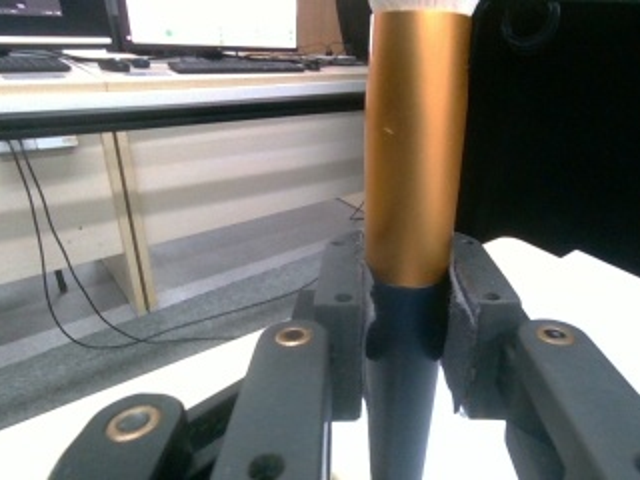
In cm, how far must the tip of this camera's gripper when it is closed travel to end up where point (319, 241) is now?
184.2

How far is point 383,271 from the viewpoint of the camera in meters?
0.090

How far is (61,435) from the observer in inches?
12.68

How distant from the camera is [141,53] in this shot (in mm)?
1461

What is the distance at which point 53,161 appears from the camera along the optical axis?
3.668 ft

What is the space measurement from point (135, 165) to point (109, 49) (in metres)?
0.447

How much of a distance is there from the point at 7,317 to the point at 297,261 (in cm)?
96.1

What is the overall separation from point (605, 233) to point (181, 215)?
121.8cm

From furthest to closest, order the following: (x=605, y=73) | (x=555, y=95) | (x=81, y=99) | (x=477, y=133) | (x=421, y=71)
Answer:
(x=477, y=133) > (x=555, y=95) > (x=605, y=73) > (x=81, y=99) > (x=421, y=71)

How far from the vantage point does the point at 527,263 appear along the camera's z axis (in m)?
0.536

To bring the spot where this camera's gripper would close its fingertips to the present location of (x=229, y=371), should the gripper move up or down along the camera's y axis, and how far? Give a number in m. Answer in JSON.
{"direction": "down", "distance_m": 0.103}

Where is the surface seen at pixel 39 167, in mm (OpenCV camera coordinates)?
(-673, -176, 1103)

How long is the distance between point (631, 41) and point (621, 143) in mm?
227

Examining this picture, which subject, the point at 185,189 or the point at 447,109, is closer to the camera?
the point at 447,109

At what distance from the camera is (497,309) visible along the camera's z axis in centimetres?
7.3

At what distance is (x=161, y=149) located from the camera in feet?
4.212

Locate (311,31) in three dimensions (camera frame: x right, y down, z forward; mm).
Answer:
(-38, -964, 2008)

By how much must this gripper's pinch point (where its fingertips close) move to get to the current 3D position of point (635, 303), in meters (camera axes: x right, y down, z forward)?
(0.325, 0.062, 0.332)

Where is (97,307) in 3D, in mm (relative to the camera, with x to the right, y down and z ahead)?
(-720, 218, 1475)

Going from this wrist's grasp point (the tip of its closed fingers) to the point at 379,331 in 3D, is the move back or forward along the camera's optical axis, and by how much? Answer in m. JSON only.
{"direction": "back", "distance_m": 0.020}

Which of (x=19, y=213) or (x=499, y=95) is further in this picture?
(x=499, y=95)

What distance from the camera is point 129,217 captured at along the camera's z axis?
4.266 feet

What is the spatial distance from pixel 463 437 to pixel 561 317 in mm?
200

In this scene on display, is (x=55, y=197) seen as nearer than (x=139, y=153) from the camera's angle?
Yes

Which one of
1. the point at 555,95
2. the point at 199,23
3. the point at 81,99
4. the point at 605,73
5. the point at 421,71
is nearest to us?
the point at 421,71

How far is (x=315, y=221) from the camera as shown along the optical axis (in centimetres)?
212.0

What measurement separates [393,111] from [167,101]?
3.028ft
